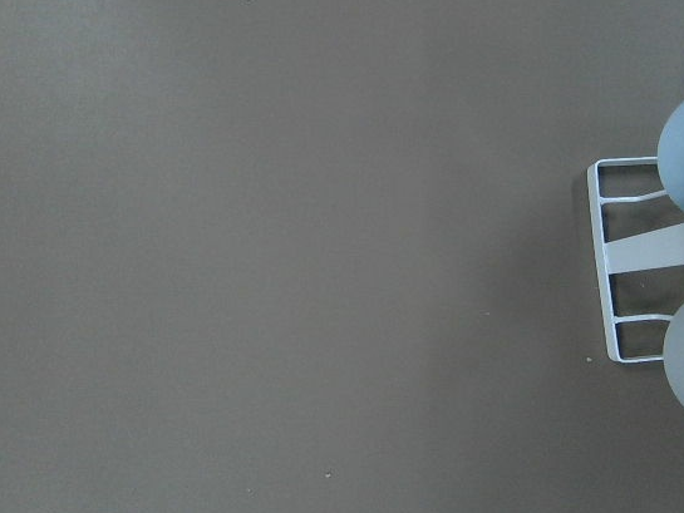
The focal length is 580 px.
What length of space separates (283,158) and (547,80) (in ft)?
0.62

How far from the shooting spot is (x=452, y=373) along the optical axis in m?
0.38

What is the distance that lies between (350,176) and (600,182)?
0.550ft

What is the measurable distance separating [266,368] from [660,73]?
333 mm

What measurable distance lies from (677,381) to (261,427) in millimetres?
241

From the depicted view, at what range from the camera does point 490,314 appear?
14.93 inches

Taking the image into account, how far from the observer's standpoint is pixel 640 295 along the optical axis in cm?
37.8

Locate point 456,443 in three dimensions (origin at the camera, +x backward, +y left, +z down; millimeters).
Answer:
(-372, -73, 119)

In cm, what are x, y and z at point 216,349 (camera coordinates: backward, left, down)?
(-38.2, 8.1, 6.0)

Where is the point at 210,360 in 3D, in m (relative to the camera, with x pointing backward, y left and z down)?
(-0.382, 0.085, 0.067)

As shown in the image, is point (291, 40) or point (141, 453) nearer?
point (141, 453)

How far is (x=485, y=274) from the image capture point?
0.38m

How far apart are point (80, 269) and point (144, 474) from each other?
139mm

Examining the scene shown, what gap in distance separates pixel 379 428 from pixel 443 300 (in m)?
0.09

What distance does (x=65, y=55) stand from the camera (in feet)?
1.33

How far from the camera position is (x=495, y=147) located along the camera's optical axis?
39.0 centimetres

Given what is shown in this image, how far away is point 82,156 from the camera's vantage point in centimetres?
39.8

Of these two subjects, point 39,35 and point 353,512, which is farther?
point 39,35

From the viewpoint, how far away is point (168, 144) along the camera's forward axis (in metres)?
0.40

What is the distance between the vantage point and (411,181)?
38.9 centimetres
